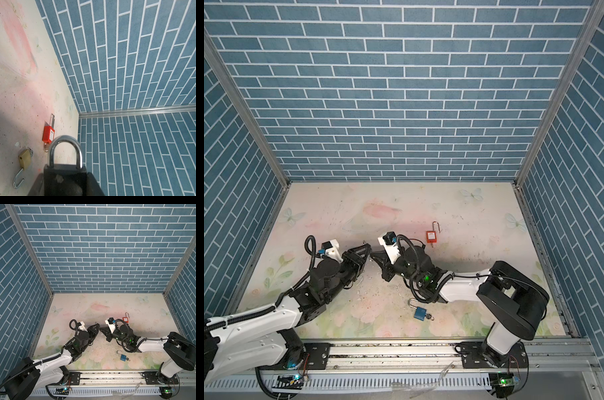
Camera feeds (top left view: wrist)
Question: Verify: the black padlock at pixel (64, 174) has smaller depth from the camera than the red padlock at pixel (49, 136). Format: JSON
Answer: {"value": true}

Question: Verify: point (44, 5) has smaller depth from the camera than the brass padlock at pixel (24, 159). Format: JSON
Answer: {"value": false}

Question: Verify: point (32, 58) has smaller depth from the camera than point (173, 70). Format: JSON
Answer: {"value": true}

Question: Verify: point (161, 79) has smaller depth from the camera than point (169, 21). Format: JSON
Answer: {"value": false}

